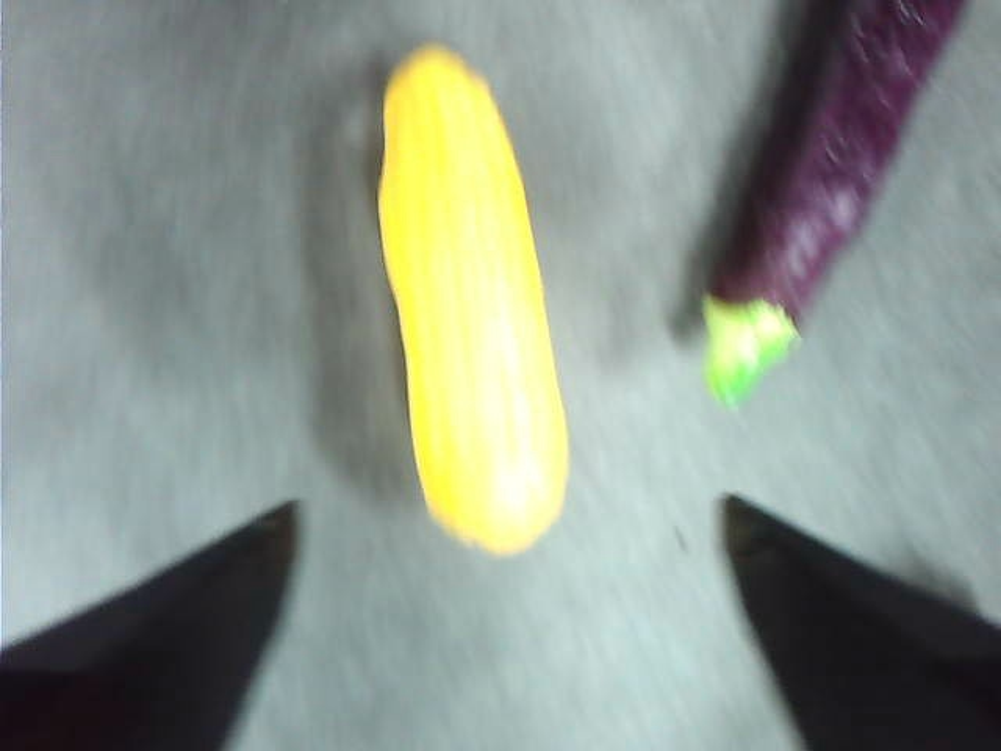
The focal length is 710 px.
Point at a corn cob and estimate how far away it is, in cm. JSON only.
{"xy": [471, 399], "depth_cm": 18.5}
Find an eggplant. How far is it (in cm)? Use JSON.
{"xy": [837, 165], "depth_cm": 21.1}
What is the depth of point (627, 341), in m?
0.247
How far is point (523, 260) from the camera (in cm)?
19.2
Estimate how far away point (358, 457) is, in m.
0.241
